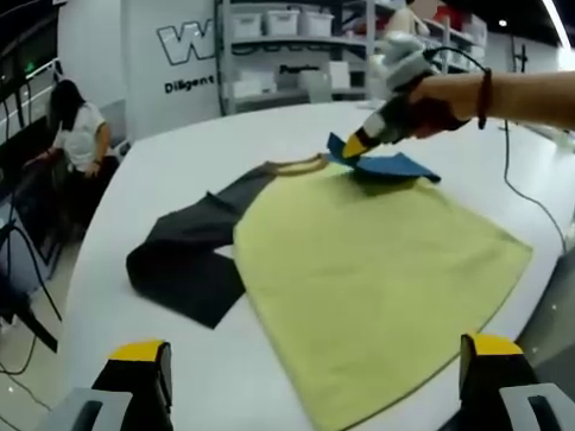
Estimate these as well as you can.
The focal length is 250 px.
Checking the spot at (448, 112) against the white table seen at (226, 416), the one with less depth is the white table seen at (226, 416).
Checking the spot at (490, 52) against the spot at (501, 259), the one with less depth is the spot at (501, 259).
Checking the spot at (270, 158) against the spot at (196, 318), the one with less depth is the spot at (196, 318).
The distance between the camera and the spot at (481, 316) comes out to eighteen centimetres.
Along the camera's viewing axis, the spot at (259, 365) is eighteen centimetres out.
